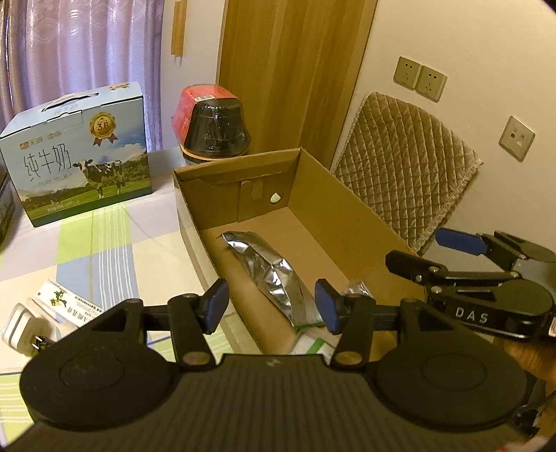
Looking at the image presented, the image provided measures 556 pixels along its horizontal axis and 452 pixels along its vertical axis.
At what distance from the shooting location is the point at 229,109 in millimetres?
402

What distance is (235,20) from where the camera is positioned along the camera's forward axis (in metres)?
0.46

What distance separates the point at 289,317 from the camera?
29.5 centimetres

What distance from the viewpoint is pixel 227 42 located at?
48.8 centimetres

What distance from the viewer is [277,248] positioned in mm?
423

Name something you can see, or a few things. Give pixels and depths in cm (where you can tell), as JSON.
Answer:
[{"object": "silver foil pouch", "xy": [275, 275], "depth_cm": 31.4}, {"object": "small green-printed box", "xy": [66, 303], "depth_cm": 25.1}, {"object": "red lid", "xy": [215, 129], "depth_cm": 40.5}, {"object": "white plug", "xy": [21, 327]}, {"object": "open cardboard box", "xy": [351, 223], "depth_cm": 35.8}, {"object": "blue milk carton", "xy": [80, 167], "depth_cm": 34.2}]

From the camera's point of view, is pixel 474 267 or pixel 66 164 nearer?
pixel 66 164

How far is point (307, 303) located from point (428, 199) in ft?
1.71

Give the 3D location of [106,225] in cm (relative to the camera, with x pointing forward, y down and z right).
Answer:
(39.2, 0.8, -29.6)

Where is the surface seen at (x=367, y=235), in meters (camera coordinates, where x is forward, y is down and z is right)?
(0.336, 0.020, 0.129)

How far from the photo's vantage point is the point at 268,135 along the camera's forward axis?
75.1 cm

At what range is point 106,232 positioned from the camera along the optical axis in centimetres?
38.1

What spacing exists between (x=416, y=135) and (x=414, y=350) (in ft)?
2.37

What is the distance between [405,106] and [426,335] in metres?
0.75

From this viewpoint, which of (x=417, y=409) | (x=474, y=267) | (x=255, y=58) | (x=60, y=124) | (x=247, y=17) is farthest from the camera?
(x=474, y=267)

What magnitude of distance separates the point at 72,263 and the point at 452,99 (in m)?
0.93

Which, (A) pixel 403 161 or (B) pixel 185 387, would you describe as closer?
(B) pixel 185 387

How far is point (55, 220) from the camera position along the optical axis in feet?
1.20
